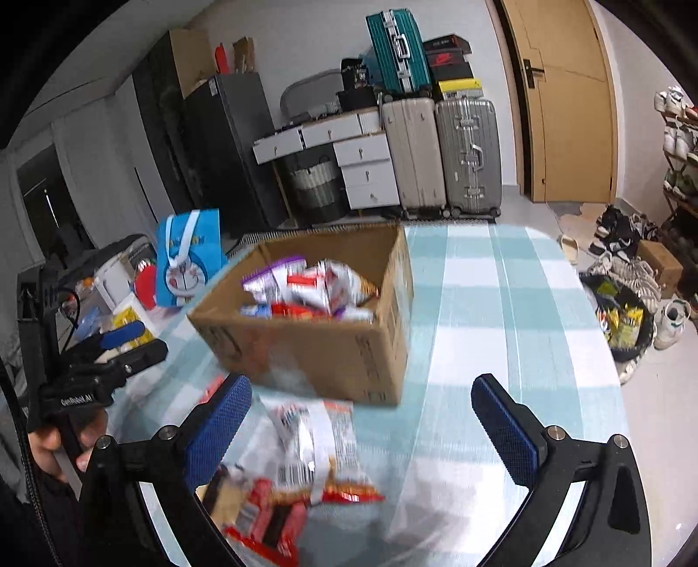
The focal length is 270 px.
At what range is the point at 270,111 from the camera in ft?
6.295

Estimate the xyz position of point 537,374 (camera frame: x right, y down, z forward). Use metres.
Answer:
(0.184, 0.076, 0.230)

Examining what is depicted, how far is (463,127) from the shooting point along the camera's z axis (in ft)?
4.306

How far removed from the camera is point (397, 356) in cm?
22.4

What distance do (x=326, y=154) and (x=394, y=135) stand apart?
2.003ft

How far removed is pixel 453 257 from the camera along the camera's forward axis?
429 millimetres

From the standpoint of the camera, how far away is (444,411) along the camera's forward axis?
0.233 meters

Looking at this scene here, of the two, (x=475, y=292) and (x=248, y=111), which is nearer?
(x=475, y=292)

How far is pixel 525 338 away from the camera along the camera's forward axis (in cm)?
27.0

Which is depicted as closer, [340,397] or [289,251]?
[340,397]

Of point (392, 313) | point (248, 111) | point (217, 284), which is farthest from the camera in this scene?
point (248, 111)

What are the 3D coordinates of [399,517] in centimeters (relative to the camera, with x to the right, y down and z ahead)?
(3.0, 17.3, 16.2)

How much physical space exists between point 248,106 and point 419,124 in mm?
1462

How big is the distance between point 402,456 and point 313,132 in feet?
6.570

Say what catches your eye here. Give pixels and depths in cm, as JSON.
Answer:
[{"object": "white bag", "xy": [319, 445], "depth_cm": 17.4}, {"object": "table", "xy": [502, 305], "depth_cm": 31.8}]

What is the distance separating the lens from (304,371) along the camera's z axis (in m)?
0.241

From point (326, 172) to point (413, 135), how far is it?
735 mm

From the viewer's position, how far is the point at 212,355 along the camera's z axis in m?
0.368
